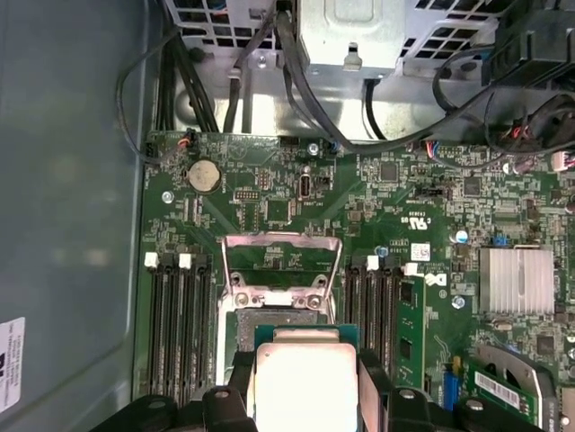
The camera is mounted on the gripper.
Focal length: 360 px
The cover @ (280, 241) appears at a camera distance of 0.23 m.
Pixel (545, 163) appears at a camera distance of 0.25 m.
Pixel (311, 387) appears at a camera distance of 0.14 m.
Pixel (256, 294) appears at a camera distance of 0.23 m.
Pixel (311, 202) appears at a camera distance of 0.24 m.
